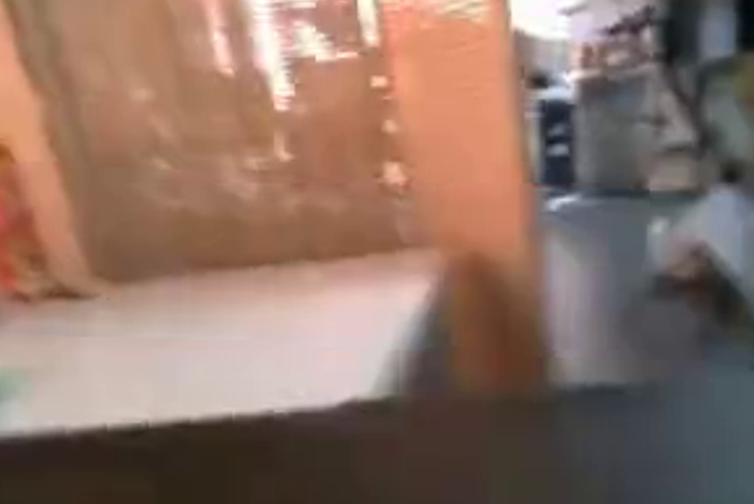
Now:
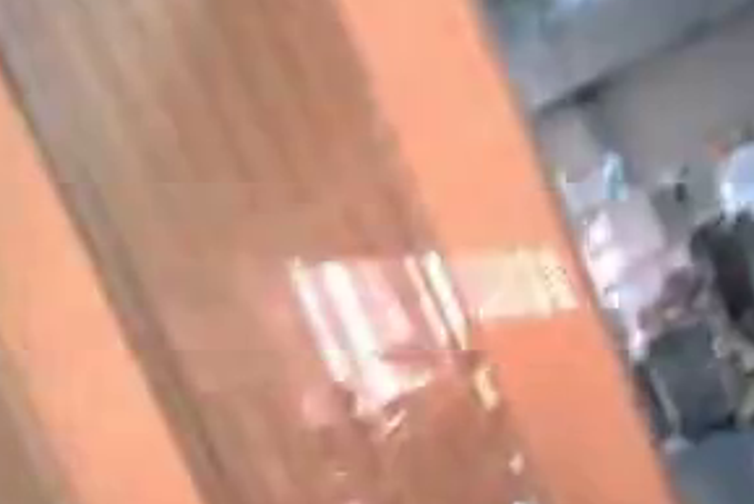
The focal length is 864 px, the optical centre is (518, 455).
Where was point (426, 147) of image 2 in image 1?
out of view
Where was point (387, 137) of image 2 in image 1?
out of view
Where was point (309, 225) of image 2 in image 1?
out of view
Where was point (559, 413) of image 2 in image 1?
[436, 57]
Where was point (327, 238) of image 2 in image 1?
out of view
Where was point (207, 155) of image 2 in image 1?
out of view
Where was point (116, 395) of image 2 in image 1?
out of view
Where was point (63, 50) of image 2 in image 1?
out of view
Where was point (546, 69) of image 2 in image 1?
out of view
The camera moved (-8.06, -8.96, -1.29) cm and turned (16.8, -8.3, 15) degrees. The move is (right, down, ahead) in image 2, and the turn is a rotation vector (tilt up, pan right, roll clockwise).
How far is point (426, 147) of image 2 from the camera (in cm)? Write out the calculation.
Match in image 1: out of view, so can't triangulate
Depth by eye ≈ 123.5 cm
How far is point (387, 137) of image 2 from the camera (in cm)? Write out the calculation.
Match in image 1: out of view, so can't triangulate
Depth by eye ≈ 135.9 cm
